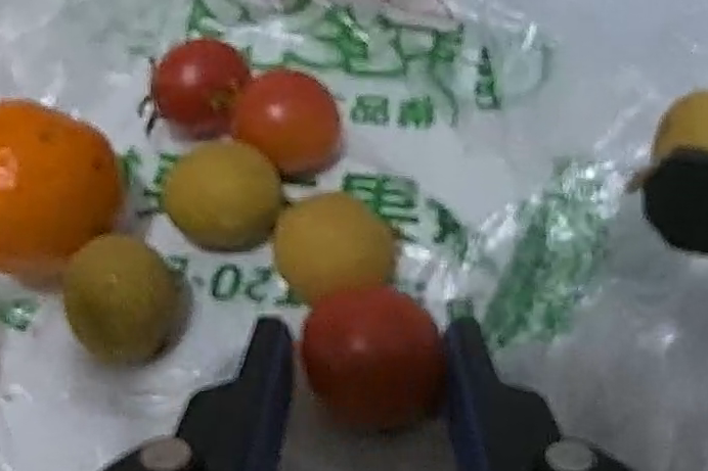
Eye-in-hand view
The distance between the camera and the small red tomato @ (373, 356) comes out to 10.7 centimetres.
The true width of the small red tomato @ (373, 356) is 2.5 centimetres.
